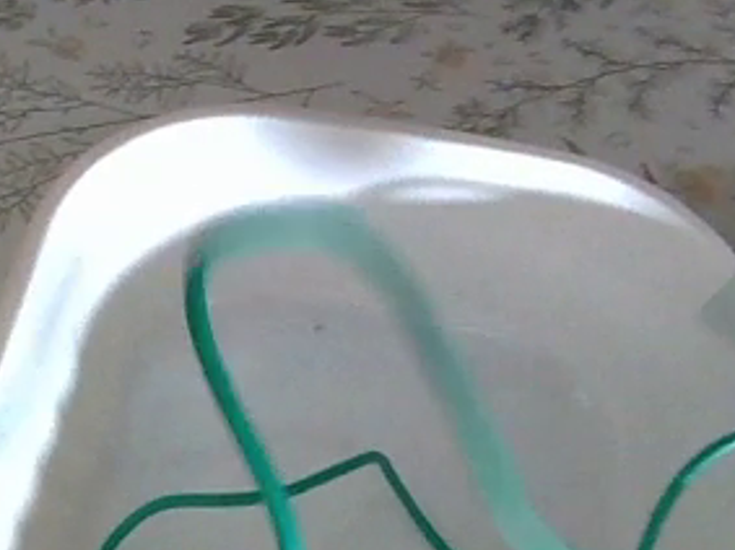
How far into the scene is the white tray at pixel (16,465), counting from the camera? 20.3 cm
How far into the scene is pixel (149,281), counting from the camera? 26.1 cm
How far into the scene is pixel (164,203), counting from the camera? 24.6 cm
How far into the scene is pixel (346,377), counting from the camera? 27.3 cm
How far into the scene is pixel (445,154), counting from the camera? 24.7 cm
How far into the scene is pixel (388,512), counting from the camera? 25.1 cm
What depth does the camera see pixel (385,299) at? 28.0 cm
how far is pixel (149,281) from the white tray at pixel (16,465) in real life 7.1 cm
